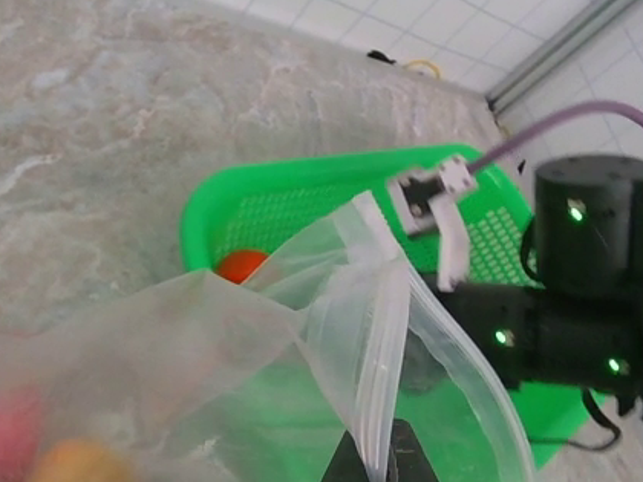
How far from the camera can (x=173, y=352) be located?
34.4cm

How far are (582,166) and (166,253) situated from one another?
0.948 ft

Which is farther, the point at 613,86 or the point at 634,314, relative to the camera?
the point at 613,86

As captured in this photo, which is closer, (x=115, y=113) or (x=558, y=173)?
(x=558, y=173)

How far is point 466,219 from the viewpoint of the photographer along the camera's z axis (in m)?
0.594

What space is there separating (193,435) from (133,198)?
0.199m

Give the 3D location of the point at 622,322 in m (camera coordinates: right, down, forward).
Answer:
(0.146, 0.040, 0.280)

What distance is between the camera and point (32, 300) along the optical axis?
14.73 inches

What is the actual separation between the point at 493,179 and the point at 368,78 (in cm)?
22.6

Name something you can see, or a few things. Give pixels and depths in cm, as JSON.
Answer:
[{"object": "grey marbled bench", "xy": [37, 138], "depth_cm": 43.1}]

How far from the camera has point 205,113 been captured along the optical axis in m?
0.534

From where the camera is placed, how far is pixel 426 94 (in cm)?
78.2

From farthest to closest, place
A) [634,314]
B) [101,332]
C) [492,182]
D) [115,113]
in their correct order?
1. [492,182]
2. [115,113]
3. [101,332]
4. [634,314]

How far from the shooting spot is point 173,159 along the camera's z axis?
48.9cm

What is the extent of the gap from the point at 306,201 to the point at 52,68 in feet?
0.715

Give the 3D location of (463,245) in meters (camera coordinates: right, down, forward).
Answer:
(0.083, 0.003, 0.346)

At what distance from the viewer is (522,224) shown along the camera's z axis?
0.573 meters

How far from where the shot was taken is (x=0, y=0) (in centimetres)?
47.1
